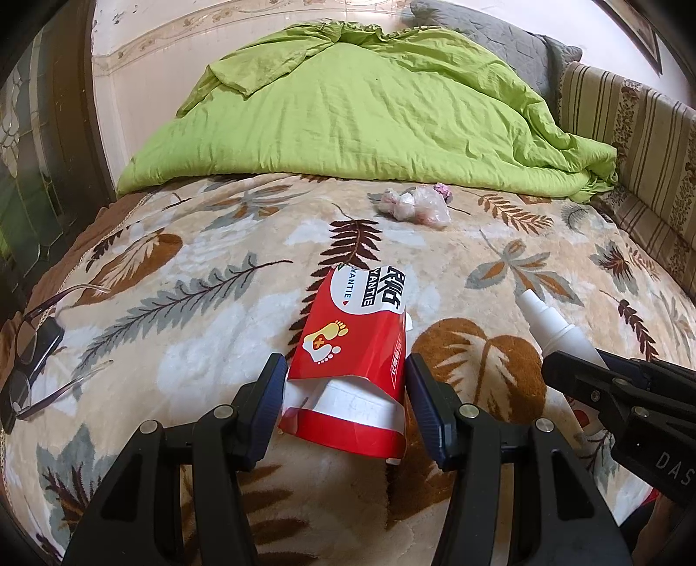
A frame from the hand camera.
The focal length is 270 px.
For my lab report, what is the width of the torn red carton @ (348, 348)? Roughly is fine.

5 cm

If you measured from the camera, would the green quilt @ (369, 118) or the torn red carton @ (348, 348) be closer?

The torn red carton

